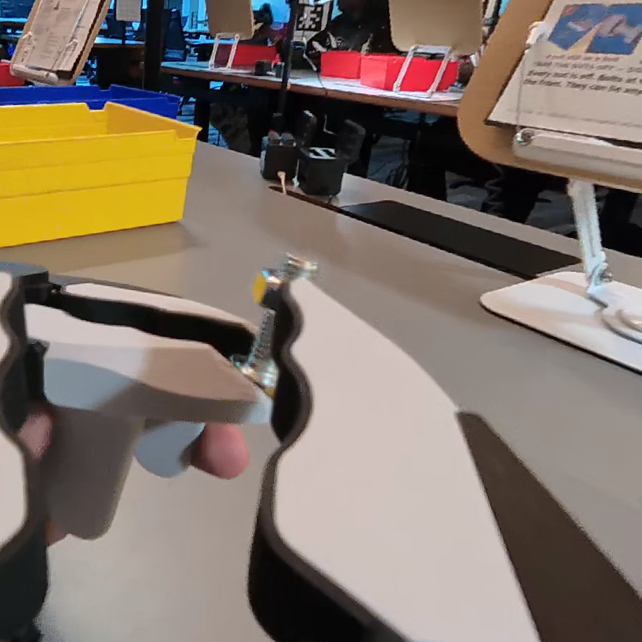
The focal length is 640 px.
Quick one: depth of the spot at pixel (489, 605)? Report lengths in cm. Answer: approximately 7.4 cm
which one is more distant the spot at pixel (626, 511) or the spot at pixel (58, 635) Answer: the spot at pixel (626, 511)
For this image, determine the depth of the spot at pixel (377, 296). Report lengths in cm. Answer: approximately 57.6 cm
